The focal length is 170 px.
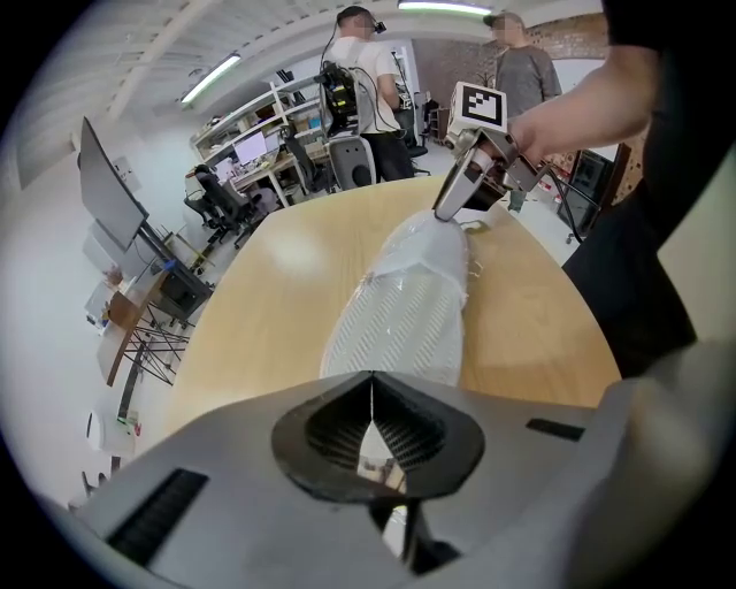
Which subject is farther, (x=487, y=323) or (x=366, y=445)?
(x=487, y=323)

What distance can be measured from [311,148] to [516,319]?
126.45 inches

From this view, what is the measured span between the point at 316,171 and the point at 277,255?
1.991 meters

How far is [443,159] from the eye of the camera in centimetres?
289.5

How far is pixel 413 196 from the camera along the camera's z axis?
1.189 ft

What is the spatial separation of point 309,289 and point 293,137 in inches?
85.18

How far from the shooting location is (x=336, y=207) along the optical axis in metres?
0.404

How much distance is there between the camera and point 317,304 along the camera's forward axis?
0.726ft

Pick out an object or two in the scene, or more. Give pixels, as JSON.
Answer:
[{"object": "shoe", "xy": [431, 249]}]

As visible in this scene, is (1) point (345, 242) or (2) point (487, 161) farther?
(1) point (345, 242)

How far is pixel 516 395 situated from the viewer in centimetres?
11.0

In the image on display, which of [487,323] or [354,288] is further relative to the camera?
[354,288]

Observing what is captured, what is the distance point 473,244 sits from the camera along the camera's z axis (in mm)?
232

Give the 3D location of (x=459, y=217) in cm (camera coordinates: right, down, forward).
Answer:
(16.1, -12.5, 28.0)

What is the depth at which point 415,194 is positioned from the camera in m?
0.367

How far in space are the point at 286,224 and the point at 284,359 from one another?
0.352m

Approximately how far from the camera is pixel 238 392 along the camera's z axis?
0.159m

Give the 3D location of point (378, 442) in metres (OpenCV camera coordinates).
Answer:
(0.008, 0.131, 0.118)
